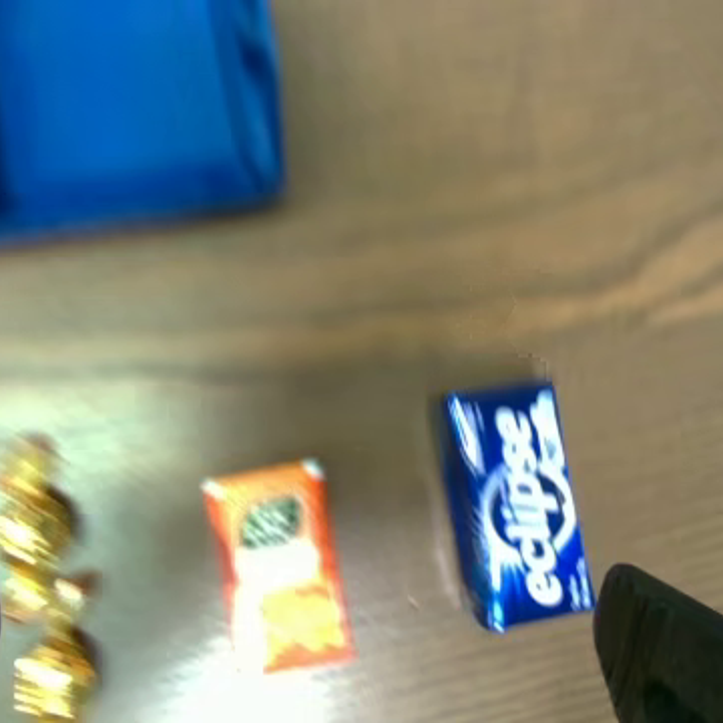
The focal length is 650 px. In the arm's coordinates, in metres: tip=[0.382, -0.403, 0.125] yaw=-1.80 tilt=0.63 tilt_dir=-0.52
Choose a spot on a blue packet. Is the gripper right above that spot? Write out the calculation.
Blue packet: pixel (521, 551)
Spot straight below the gripper: (230, 519)
Gap right in the picture: about 0.094 m
Gap up in the picture: about -0.009 m
Picture right, in the arm's axes = (cos(yaw), sin(yaw)) = (cos(-1.80), sin(-1.80)) = (-0.227, -0.974)
Picture up, in the arm's axes = (-sin(yaw), cos(yaw)) = (0.974, -0.227)
Move = gap right * picture right + gap up * picture up = 0.094 * (-0.227, -0.974) + (-0.009) * (0.974, -0.227) = (-0.030, -0.090) m
New position = tip + move = (0.382, -0.403) + (-0.030, -0.090) = (0.352, -0.493) m
Length of the move = sqrt((-0.030)^2 + (-0.090)^2) = 0.095 m
Lined up (within 0.02 m)? 0.095 >= 0.02, so no
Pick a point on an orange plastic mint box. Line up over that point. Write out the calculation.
Orange plastic mint box: pixel (266, 503)
Spot straight below the gripper: (230, 519)
Gap right in the picture: about 0.011 m
Gap up in the picture: about 0.006 m
Picture right, in the arm's axes = (cos(yaw), sin(yaw)) = (cos(-1.80), sin(-1.80)) = (-0.227, -0.974)
Picture up, in the arm's axes = (-sin(yaw), cos(yaw)) = (0.974, -0.227)
Move = gap right * picture right + gap up * picture up = 0.011 * (-0.227, -0.974) + 0.006 * (0.974, -0.227) = (0.003, -0.012) m
New position = tip + move = (0.382, -0.403) + (0.003, -0.012) = (0.385, -0.415) m
Length of the move = sqrt(0.003^2 + (-0.012)^2) = 0.012 m
Already lined up (within 0.02 m)? 0.012 < 0.02, so yes
